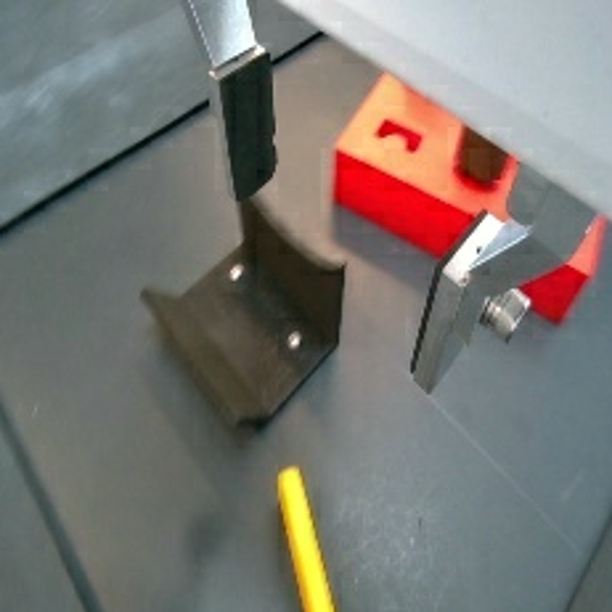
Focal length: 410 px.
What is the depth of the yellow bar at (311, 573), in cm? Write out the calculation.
Actual size ≈ 1.5 cm
Edge pixels: (297, 577), (323, 571)
Size in the image = sqrt((323 - 297)^2 + (577 - 571)^2) = 27 px
Distance = focal length * actual size / size in the image = 410 * 1.5 / 27 = 22.8 cm
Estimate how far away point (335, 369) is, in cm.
33.8
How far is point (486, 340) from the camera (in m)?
0.352
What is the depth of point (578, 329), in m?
0.358
